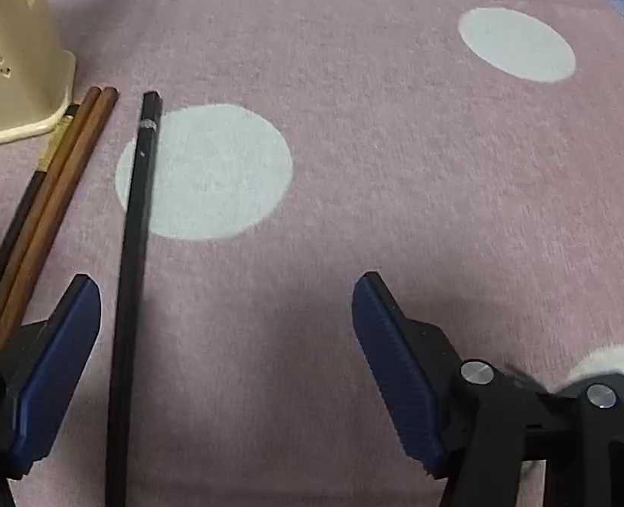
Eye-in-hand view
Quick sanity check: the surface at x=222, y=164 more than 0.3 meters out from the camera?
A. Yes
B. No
B
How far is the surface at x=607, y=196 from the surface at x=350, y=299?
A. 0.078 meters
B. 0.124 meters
B
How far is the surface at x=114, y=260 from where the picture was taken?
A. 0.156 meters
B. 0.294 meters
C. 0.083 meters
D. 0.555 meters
A
